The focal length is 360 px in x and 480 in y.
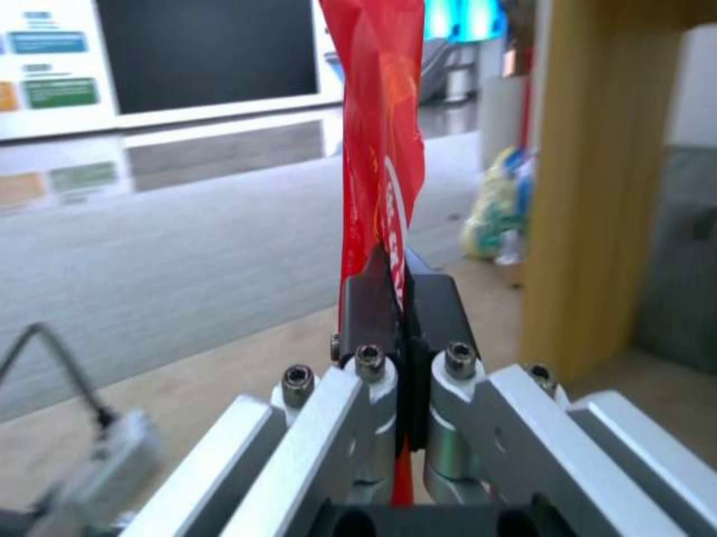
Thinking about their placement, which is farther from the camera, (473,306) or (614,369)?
(473,306)

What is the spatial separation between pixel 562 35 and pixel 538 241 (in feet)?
0.86

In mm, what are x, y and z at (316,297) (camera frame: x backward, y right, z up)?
(-1215, -148, -77)

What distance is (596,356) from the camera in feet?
2.86

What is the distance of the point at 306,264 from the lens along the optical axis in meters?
1.40

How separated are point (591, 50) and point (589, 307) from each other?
41.2cm

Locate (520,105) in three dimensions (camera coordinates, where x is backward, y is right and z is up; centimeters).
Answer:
(-158.8, 70.9, 53.7)

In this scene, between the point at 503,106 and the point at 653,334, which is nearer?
the point at 653,334

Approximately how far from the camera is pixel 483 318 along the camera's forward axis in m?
1.05

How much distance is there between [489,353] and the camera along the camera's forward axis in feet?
3.01

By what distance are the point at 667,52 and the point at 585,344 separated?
1.585 feet

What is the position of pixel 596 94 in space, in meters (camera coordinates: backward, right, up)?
(-0.654, 0.431, 0.237)

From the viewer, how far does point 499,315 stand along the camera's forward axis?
3.492ft

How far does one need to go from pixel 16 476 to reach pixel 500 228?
1.36m

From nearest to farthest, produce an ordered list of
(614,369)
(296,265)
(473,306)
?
(614,369) → (473,306) → (296,265)

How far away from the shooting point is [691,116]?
0.90 m

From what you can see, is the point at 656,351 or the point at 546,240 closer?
the point at 546,240

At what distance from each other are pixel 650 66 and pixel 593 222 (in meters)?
0.25

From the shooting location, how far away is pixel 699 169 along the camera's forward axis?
2.698 feet

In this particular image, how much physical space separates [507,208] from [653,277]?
1.540ft

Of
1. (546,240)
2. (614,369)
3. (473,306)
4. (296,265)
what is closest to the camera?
(546,240)

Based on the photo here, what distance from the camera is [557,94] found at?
1.985ft

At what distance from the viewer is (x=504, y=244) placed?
4.019 ft
